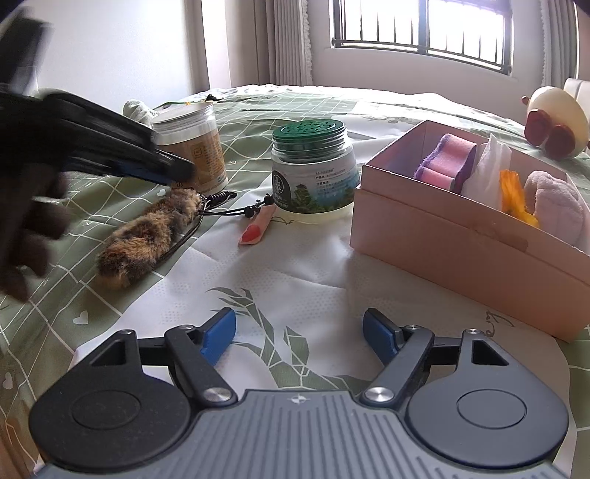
[request] Is the spot at (335, 320) set back farther from the camera than the spot at (258, 255)?
A) No
B) Yes
[reply] A
[request] Now find how far the spot at (260, 233) is from the spot at (258, 255).
[reply] 2.5 cm
[request] what is distance between the spot at (272, 330) and the spot at (250, 244)
A) 13.9 cm
B) 5.4 cm
C) 8.6 cm
D) 22.2 cm
[reply] C
